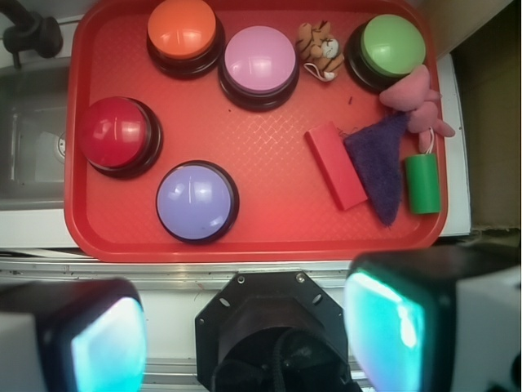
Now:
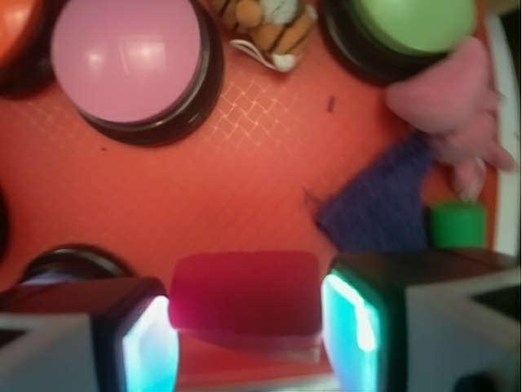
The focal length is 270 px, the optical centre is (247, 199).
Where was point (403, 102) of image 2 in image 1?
[387, 96]
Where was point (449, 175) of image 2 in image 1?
[416, 141]
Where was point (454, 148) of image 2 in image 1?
[415, 120]
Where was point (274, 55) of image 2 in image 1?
[324, 72]
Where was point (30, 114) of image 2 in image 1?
[188, 90]
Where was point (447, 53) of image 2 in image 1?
[409, 73]
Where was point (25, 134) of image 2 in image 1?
[183, 99]
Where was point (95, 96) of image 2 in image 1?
[243, 77]
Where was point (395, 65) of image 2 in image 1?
[383, 81]
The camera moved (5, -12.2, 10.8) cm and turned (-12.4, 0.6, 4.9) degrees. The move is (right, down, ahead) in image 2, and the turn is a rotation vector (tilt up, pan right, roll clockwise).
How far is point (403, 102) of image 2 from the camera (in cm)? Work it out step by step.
Match in image 1: (387, 96)
Lens distortion: too large to triangulate
Estimated depth ≈ 13.1 cm
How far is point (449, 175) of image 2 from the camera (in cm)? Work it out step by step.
Match in image 1: (416, 141)
Lens distortion: too large to triangulate
Estimated depth ≈ 16.0 cm
